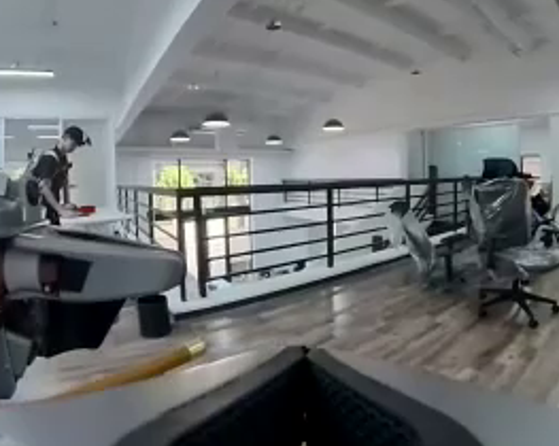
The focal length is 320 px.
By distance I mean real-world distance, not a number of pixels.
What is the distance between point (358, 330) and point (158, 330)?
55.07 inches

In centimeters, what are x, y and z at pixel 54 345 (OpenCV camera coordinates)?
(-16.0, 8.9, 20.2)

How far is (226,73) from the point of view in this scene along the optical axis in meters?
5.21

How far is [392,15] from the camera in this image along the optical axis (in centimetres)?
391.4

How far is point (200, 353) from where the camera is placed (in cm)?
52.8

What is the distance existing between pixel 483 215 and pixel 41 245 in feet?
8.87

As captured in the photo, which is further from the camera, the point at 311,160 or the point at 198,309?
the point at 311,160

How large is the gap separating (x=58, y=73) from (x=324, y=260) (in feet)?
18.75

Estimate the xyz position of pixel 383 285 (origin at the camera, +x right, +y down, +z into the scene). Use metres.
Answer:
(1.011, 0.628, 3.035)

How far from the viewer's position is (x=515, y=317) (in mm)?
2022

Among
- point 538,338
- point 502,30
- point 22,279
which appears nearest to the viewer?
point 22,279

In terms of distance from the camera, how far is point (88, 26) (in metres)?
4.28

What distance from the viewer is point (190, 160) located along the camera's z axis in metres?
5.61

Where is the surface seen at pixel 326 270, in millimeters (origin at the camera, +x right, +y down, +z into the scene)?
(488, 509, 3359)

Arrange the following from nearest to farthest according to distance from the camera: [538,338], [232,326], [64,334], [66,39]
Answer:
[64,334] < [538,338] < [232,326] < [66,39]

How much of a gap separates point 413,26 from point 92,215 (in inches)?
197.09

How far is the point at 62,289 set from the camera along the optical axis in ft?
0.53

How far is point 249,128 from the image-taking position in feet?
18.37

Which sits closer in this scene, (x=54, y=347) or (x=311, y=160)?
(x=54, y=347)

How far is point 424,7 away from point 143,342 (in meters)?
5.20

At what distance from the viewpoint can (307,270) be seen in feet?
11.04

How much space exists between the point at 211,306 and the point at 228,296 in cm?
20.5

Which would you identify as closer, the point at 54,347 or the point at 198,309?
the point at 54,347
